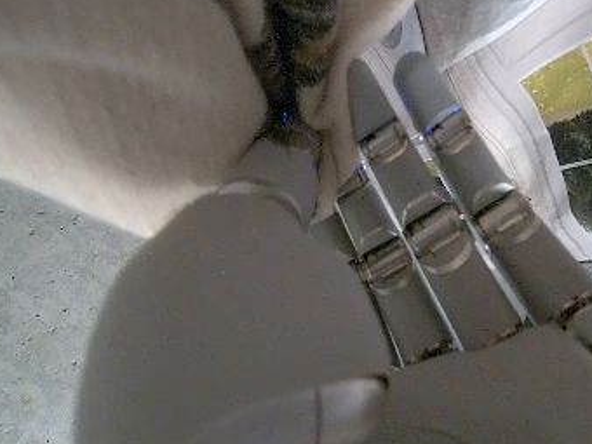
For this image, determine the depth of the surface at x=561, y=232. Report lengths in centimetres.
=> It's roughly 50.5cm from the lens.
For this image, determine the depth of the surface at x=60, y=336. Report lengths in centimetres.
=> It's roughly 67.3cm from the lens.
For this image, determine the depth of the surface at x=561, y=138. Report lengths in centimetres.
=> It's roughly 45.5cm from the lens.
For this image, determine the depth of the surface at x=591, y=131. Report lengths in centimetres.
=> It's roughly 41.8cm from the lens.
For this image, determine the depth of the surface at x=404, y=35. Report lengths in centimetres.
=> It's roughly 54.3cm from the lens.
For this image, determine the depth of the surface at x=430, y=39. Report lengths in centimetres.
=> It's roughly 50.5cm from the lens.
